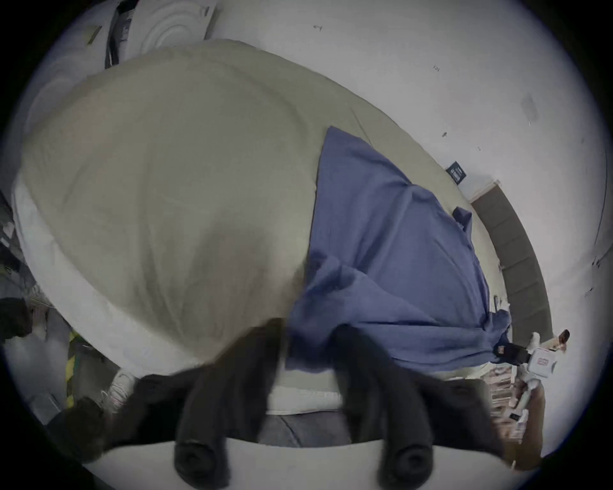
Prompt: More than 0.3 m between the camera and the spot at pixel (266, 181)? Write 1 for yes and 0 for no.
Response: 0

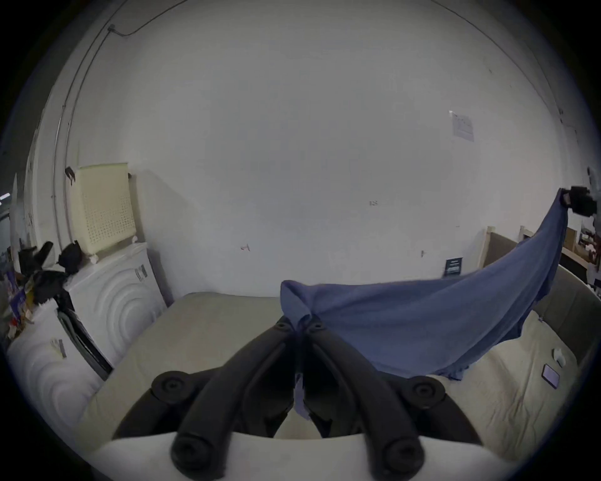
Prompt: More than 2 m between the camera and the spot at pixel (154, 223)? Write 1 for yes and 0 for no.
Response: 0

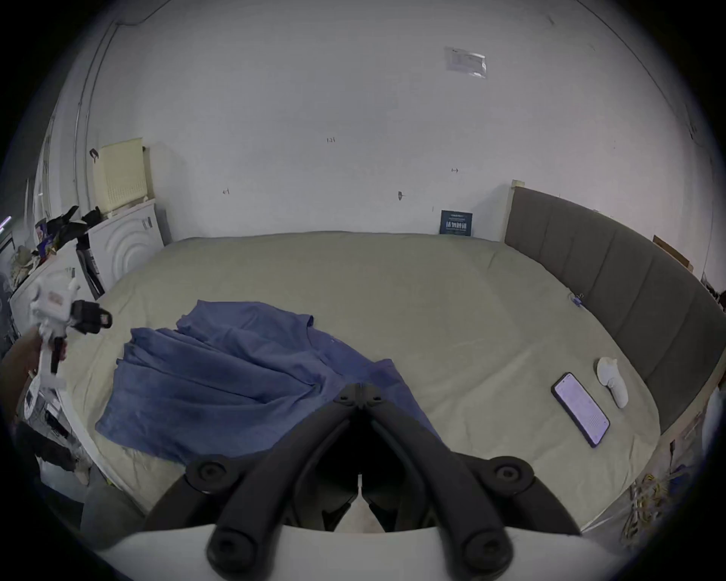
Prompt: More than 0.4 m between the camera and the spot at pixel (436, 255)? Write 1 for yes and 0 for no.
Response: 1

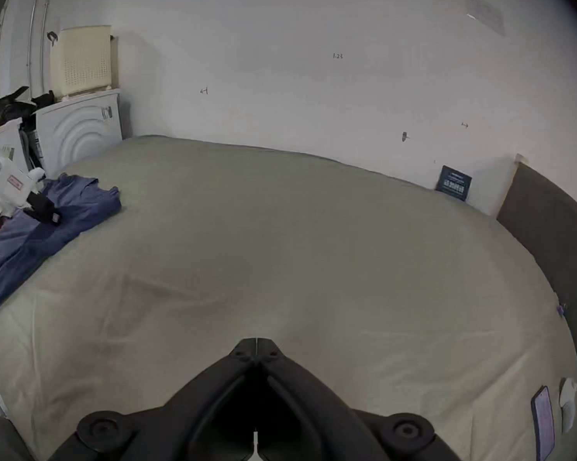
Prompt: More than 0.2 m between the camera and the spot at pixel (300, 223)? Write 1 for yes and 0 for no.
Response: 1

